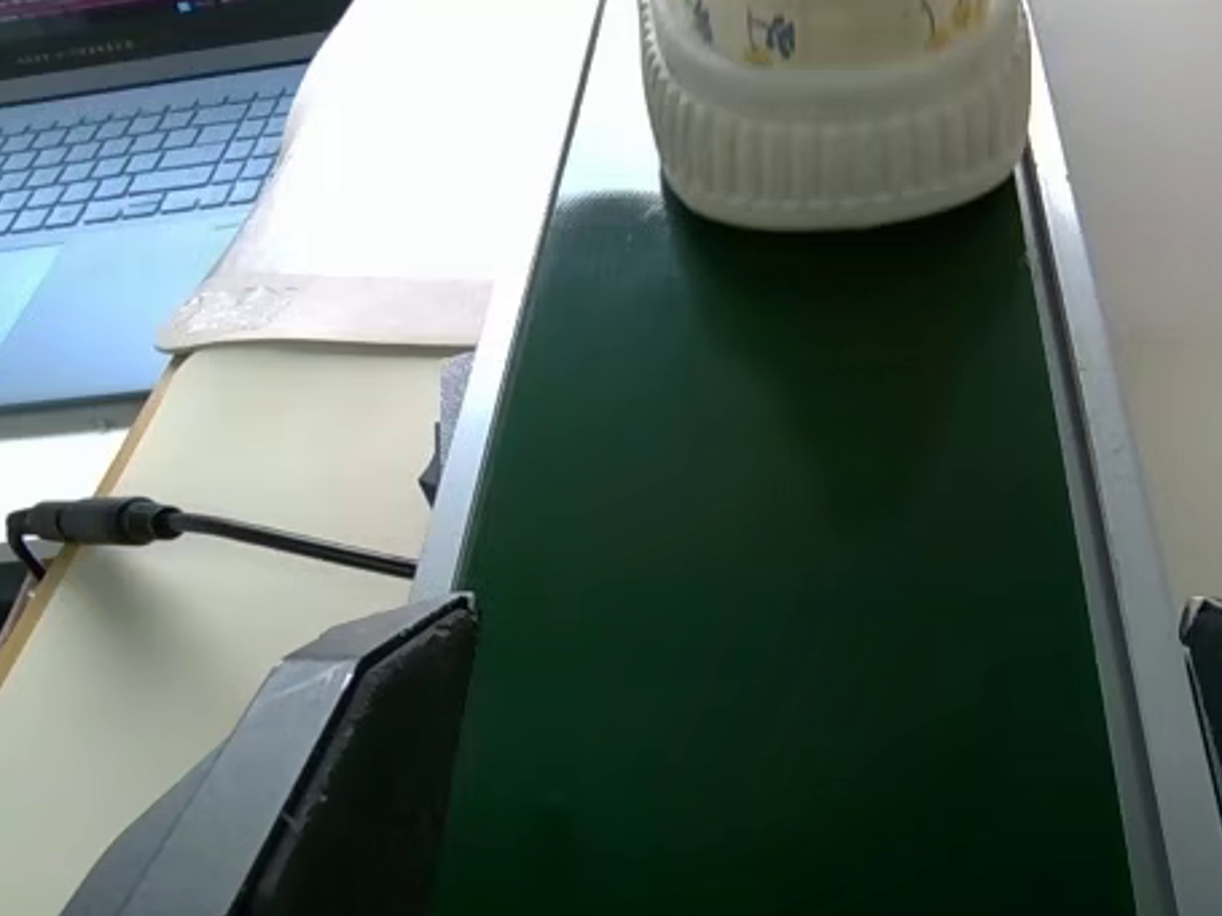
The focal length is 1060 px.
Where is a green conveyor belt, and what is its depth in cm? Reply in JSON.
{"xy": [887, 914], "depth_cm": 10.6}
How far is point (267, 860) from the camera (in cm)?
6.1
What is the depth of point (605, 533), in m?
0.135
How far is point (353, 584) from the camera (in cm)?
21.3
